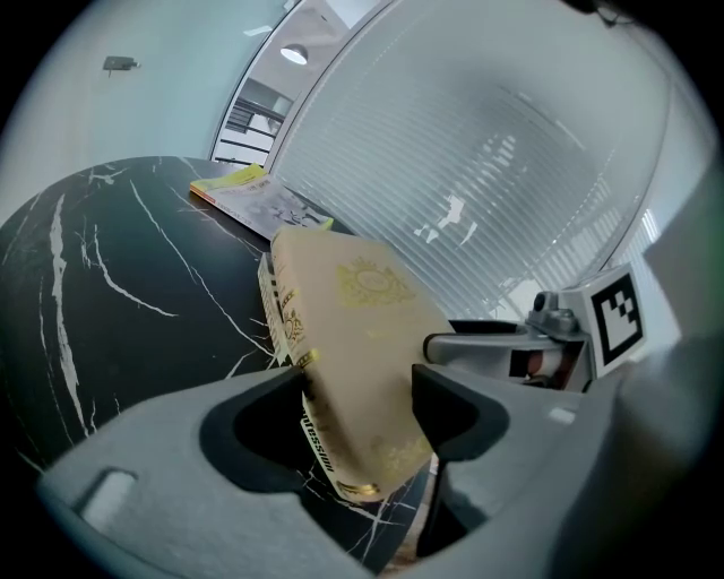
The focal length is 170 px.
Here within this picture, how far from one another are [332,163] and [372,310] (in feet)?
1.837

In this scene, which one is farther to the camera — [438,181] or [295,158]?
[295,158]

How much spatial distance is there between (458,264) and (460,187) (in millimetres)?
200

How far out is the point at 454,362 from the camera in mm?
104

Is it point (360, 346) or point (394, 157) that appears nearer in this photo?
point (360, 346)

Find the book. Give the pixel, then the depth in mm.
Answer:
(350, 340), 98 mm

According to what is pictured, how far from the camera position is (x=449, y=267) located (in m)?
0.431

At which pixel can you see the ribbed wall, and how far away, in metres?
[453, 210], 0.386 metres

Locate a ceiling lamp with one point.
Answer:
(295, 53)

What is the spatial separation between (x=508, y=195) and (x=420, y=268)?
0.304 metres

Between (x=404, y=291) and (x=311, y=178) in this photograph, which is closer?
(x=404, y=291)

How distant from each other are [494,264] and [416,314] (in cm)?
37.6

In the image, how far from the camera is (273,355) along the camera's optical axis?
144mm

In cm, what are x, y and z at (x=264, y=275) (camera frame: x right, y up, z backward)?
(-11.0, 1.4, -17.4)

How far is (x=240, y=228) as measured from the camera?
22.8 centimetres

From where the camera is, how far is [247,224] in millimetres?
236

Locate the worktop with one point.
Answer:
[101, 283]

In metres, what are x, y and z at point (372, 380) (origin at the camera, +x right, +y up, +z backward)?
(0.005, -0.052, -0.089)

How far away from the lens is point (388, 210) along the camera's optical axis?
456 millimetres

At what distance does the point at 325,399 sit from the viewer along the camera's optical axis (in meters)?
0.079

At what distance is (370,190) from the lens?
459mm
